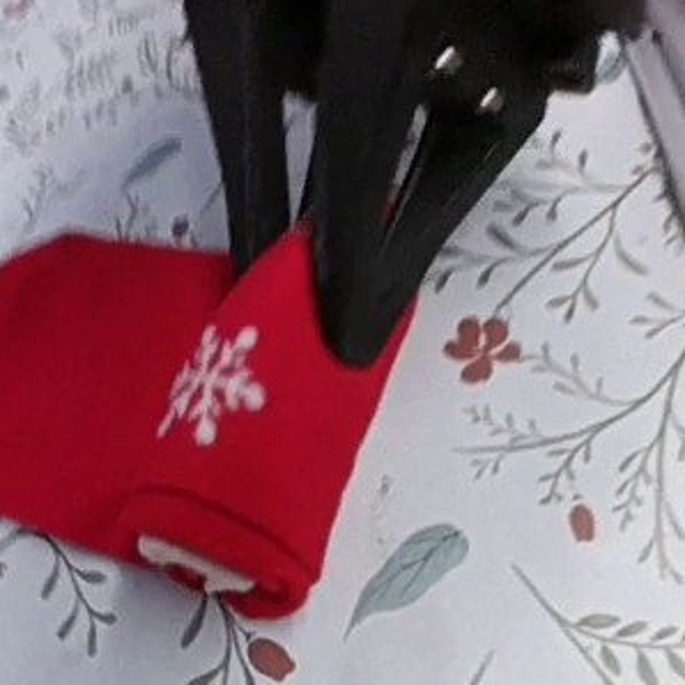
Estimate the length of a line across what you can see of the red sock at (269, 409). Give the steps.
Actual size ~ 5.8 cm
Edge pixels: (205, 586), (313, 293)
Size in pixels = sqrt((313 - 205)**2 + (586 - 293)**2) = 312 px
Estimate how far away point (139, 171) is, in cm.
23.8
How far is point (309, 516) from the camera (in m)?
0.141
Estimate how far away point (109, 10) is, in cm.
30.4
